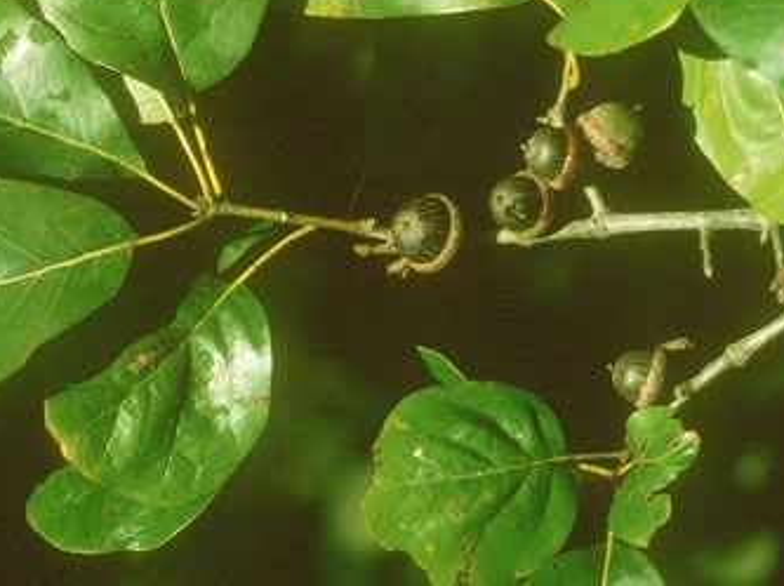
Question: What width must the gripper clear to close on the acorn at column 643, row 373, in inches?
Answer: Best guess: 0.4 in.

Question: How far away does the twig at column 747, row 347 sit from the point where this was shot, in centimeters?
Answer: Roughly 28.3 cm from the viewpoint.

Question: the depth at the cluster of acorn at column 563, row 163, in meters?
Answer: It's roughly 0.295 m from the lens.

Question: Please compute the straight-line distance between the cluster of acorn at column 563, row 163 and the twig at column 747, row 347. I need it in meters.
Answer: Approximately 0.044 m.

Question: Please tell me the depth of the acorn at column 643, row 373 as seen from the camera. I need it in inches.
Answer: Roughly 12.1 in.

